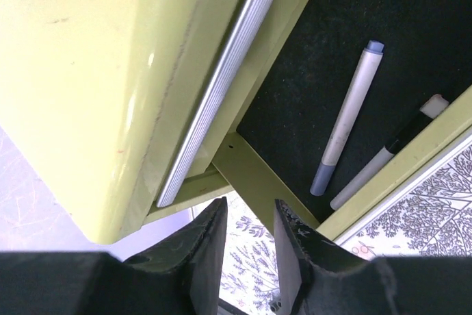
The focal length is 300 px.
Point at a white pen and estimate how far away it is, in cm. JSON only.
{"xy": [372, 54], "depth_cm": 18.7}
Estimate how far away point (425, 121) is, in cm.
19.0
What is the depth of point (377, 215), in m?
0.171
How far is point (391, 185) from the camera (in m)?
0.157
